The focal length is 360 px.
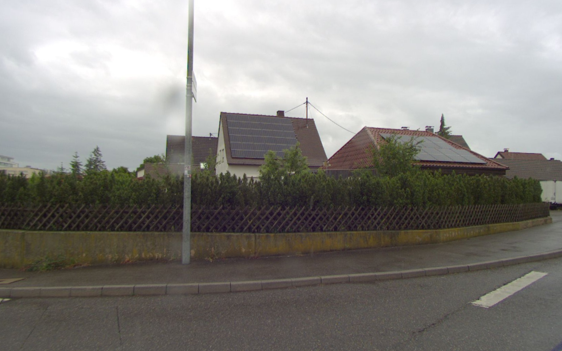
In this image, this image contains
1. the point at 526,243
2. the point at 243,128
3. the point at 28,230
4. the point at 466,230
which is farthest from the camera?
the point at 243,128

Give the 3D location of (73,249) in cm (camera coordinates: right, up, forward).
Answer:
(-444, -151, 748)

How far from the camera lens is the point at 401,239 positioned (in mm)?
9048

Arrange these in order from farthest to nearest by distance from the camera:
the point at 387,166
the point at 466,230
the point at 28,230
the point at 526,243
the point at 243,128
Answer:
the point at 243,128
the point at 387,166
the point at 466,230
the point at 526,243
the point at 28,230

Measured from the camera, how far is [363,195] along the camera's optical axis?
8.94 m

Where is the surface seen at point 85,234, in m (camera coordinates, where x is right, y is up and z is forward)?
(-4.19, -1.20, 7.50)

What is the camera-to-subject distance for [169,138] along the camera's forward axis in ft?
170

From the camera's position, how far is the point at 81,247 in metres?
7.52

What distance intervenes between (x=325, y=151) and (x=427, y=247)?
24982 mm

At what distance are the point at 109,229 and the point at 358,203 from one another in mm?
5939

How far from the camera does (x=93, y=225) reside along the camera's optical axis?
26.2 ft

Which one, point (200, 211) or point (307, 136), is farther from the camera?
point (307, 136)

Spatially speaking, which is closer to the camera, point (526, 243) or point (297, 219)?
point (297, 219)

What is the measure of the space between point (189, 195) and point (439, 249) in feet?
19.1

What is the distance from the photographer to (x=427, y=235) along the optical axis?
30.6ft

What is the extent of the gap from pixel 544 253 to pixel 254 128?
87.8ft

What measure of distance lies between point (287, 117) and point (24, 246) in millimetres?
29594

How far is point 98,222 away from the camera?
7703mm

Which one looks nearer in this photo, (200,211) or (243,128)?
(200,211)

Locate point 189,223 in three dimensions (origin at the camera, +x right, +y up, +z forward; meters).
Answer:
(-1.98, -1.00, 7.71)

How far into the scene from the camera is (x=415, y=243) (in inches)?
361

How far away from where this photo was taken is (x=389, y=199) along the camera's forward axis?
9343 mm

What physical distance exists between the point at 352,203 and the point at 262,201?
227 cm
